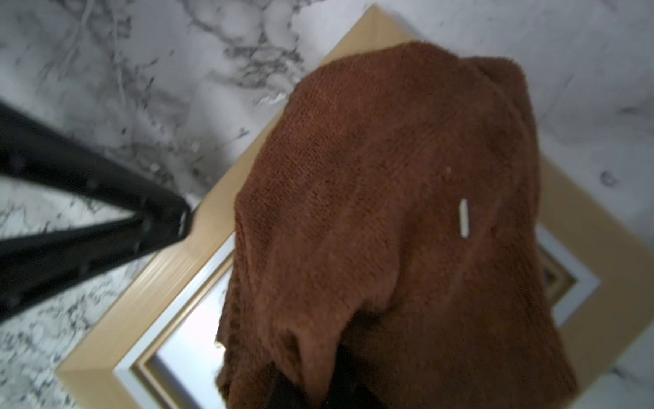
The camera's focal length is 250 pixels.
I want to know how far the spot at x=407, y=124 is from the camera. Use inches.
Roughly 3.3 inches

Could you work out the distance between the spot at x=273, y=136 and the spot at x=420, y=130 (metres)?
Roughly 0.054 metres

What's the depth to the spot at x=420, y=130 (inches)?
Roughly 3.3 inches

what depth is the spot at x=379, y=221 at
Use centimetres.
Roughly 8.1 centimetres

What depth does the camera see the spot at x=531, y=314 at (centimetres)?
Roughly 9.2 centimetres

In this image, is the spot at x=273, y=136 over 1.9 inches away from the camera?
Yes

